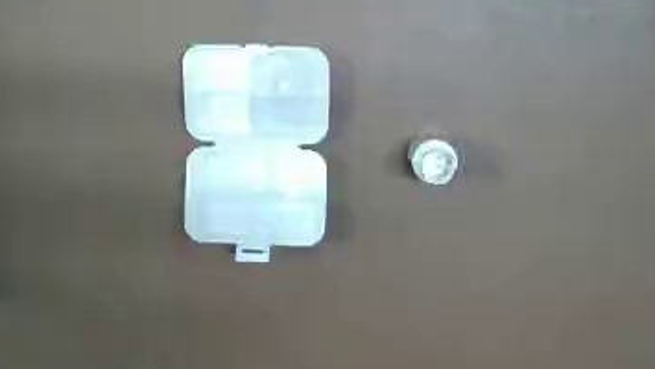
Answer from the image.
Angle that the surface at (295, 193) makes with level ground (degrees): 8
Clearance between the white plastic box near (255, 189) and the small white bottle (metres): 0.062
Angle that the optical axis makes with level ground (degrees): 78
